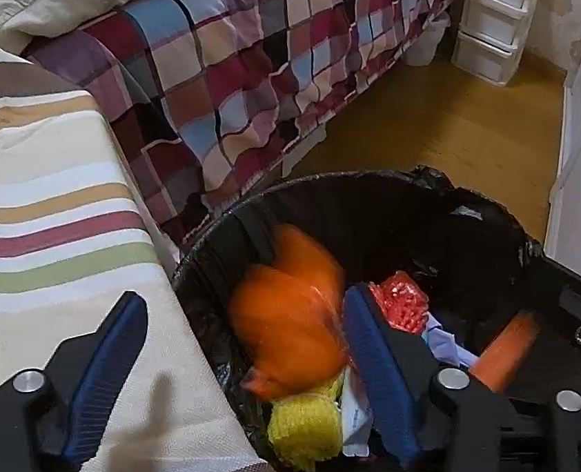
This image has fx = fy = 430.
- Say the depth of the blurred orange wrapper at (290, 315). Round it. Don't guess: give "skip" if it isn't shown.
- 26 centimeters.
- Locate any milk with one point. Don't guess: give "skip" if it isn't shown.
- skip
- Please report the distance between the lens and the spot at (553, 281). Round it.
- 25 centimeters.
- Distance from the spot at (340, 161) to the spot at (543, 92)? Round it.
- 112 centimeters.
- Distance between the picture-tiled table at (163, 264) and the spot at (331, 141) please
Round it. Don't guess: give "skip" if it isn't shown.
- skip
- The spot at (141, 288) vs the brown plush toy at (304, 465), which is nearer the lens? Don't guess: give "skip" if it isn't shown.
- skip
